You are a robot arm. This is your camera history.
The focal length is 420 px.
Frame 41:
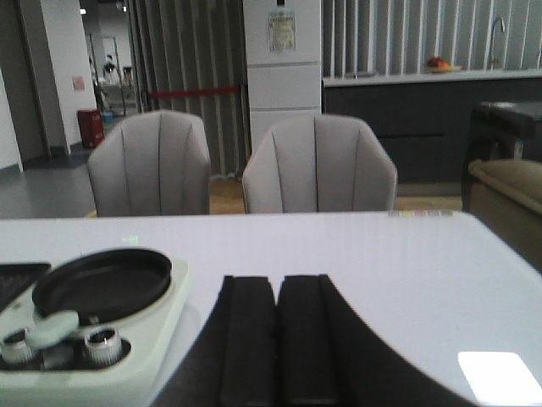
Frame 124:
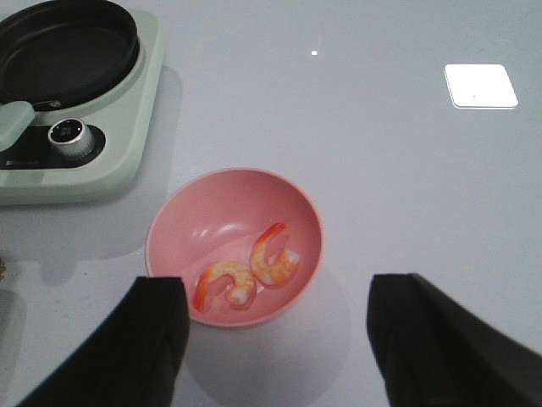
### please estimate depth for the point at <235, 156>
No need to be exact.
44 cm

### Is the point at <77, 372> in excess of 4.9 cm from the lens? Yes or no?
yes

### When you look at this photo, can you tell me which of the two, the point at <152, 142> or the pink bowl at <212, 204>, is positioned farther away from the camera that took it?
the point at <152, 142>

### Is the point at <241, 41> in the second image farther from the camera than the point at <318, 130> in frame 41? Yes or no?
no

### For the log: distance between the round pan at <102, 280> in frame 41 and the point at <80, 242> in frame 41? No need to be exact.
32 cm

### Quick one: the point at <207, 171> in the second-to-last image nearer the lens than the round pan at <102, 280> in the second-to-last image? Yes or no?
no

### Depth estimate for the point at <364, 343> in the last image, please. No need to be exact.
33 cm

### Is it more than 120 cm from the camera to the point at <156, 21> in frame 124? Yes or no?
no

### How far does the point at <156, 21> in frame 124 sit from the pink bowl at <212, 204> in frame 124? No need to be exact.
24 cm

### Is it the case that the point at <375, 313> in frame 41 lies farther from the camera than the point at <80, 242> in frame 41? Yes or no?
no

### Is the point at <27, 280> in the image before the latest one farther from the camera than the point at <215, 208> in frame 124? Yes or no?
yes

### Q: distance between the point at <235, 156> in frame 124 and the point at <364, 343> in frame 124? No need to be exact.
22 cm

